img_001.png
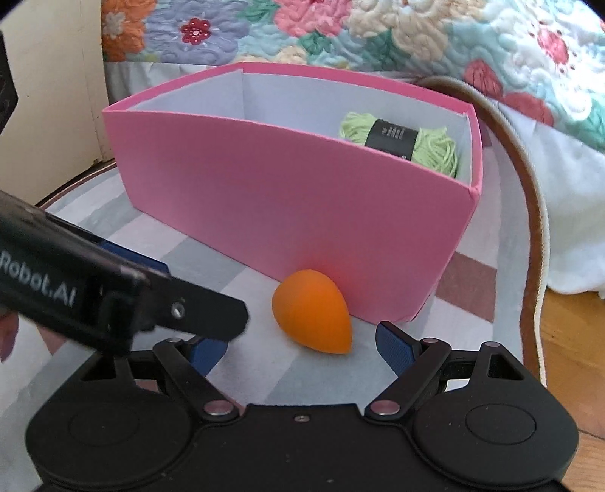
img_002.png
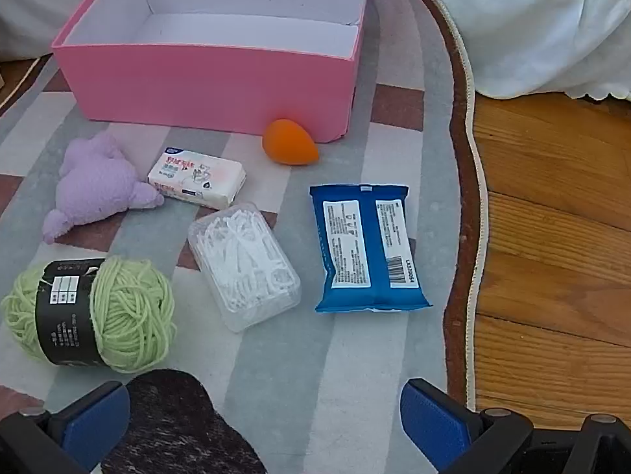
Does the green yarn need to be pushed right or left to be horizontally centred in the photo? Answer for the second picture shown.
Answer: right
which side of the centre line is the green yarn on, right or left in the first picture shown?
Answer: right
